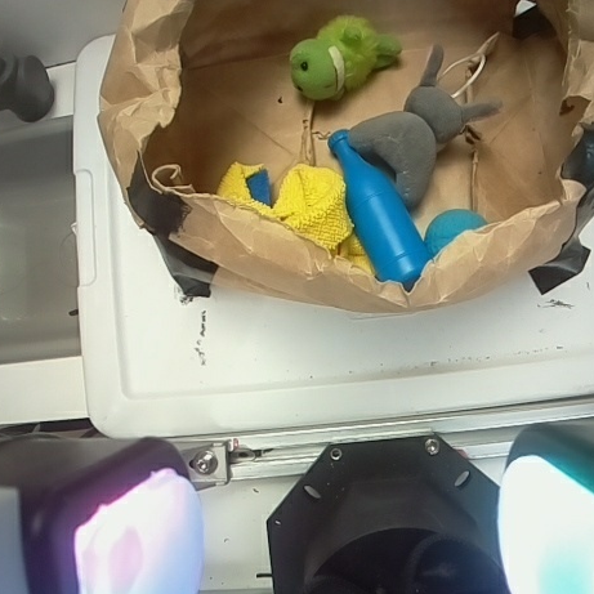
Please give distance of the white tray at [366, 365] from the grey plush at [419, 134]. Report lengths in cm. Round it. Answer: 14 centimeters
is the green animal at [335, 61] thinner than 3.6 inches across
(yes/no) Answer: Yes
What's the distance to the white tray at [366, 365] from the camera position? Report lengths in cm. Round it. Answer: 27 centimeters
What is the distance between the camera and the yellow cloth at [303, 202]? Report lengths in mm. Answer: 243 millimeters
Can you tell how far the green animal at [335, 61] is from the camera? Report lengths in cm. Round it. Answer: 25 centimeters
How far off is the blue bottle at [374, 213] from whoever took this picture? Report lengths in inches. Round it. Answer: 10 inches
